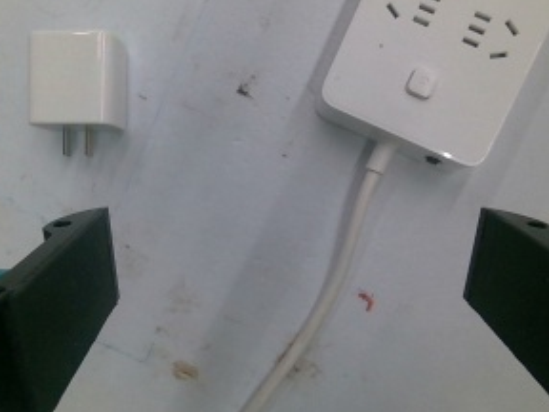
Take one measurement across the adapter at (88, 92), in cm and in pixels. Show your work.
Real size ≈ 4.9 cm
Opposite edges: (29, 92), (126, 92)
Size in pixels = 126 − 29 = 97 px
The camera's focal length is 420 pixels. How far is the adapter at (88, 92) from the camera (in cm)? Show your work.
Distance = focal length × real size / size in pixels = 420 × 4.9 / 97 = 21.2 cm
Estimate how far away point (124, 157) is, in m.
0.24
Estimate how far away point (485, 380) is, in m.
0.23
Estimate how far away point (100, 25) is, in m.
0.24
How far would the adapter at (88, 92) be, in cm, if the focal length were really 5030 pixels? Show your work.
Distance = focal length × real size / size in pixels = 5030 × 4.9 / 97 = 254.1 cm
